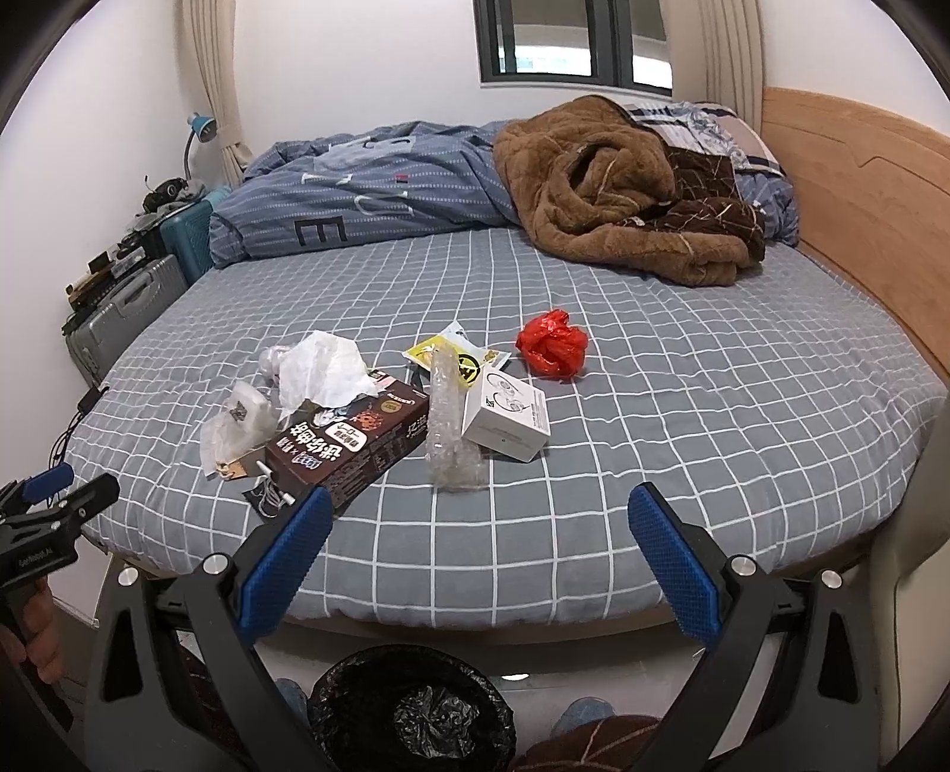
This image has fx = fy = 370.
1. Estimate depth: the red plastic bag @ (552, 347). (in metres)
0.410 metres
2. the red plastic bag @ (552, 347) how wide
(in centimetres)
7.2 centimetres
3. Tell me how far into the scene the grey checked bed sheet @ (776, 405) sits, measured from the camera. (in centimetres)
35.9 centimetres
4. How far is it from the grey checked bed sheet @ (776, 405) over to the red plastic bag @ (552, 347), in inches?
12.2 inches
